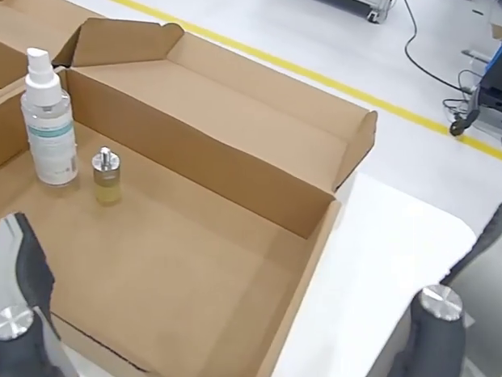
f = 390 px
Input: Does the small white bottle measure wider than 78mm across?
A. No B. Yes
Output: A. No
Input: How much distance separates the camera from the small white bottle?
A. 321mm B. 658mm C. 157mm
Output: A. 321mm
